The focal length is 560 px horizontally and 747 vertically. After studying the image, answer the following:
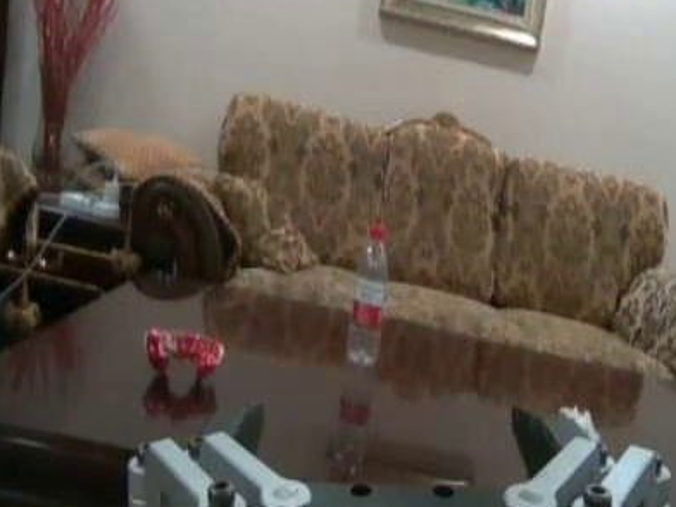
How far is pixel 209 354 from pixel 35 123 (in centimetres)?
236.4

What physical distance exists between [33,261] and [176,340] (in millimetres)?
1344

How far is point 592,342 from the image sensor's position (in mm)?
1977

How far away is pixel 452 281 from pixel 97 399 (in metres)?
1.788

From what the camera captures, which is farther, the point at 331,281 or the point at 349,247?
the point at 349,247

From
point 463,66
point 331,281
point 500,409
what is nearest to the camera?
point 500,409

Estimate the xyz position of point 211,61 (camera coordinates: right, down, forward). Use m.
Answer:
(-0.607, -0.696, 2.699)

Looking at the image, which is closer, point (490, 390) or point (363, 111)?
point (490, 390)

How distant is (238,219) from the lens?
6.586 ft

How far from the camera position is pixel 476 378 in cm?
113.9

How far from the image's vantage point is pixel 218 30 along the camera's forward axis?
2684 mm

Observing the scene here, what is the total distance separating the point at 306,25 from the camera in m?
2.665

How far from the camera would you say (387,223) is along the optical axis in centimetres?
231.7

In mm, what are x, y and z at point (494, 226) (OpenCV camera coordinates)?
(676, -90, 2401)

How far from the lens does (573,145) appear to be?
2.658 meters

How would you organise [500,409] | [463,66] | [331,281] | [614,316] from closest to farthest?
1. [500,409]
2. [331,281]
3. [614,316]
4. [463,66]

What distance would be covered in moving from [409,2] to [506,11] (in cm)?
46.4

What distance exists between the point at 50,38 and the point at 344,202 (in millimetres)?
1411

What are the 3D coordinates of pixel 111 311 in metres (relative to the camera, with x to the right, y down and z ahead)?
(-0.432, 0.081, 1.087)

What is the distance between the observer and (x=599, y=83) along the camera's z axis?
2625 millimetres

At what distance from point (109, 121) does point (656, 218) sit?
2531 mm

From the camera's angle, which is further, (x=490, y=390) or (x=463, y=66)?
(x=463, y=66)

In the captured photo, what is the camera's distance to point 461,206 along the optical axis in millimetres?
2397
